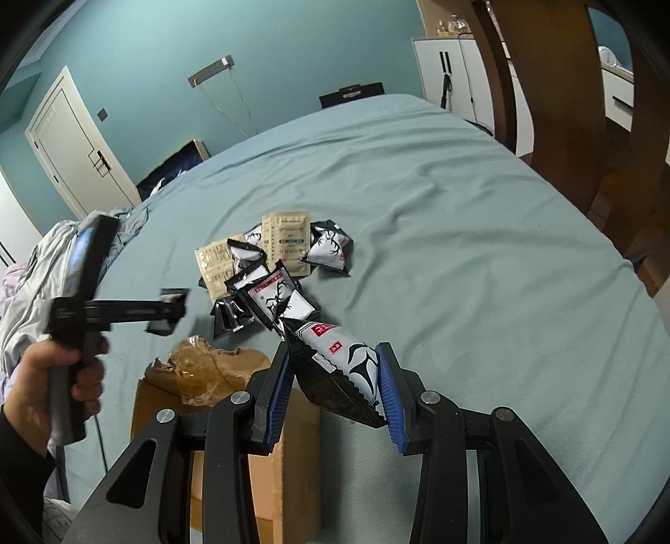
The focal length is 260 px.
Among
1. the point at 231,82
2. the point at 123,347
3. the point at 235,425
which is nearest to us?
the point at 235,425

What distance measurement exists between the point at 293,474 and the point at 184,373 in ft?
0.382

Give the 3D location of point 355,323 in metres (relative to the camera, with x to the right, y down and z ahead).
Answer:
(0.021, 0.039, 0.252)

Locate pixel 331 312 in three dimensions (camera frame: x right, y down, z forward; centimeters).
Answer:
(-0.3, 3.0, 26.9)

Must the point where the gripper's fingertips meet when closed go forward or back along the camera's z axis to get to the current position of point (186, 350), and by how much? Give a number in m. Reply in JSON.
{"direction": "forward", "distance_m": 0.045}

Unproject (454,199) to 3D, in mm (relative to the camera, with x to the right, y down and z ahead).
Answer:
(164, -115, 314)

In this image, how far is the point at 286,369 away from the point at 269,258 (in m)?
0.220

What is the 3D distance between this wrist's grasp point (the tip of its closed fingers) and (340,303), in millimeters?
144

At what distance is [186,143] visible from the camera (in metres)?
1.461

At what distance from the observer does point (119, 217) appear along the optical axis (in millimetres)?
887

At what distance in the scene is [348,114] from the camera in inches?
26.27

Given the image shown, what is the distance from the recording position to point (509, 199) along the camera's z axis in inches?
11.26

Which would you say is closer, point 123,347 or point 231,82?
point 123,347

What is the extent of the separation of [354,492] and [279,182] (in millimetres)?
514

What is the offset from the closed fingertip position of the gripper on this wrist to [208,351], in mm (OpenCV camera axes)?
(-96, 14, 44)

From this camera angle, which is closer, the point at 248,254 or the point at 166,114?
the point at 248,254

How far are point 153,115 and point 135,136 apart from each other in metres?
0.230

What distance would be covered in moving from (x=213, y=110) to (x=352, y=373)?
6.332ft

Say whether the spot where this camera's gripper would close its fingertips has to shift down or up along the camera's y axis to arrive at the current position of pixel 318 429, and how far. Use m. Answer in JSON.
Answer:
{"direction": "down", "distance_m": 0.090}

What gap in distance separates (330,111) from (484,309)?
83.1cm

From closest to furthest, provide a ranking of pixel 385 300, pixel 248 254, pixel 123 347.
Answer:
pixel 385 300 → pixel 248 254 → pixel 123 347

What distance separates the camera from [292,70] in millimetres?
1230

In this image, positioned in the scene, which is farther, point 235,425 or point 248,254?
point 248,254

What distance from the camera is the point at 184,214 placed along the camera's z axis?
0.579 metres

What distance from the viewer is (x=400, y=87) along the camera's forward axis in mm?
1352

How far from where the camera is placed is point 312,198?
16.14 inches

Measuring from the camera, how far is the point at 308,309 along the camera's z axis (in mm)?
245
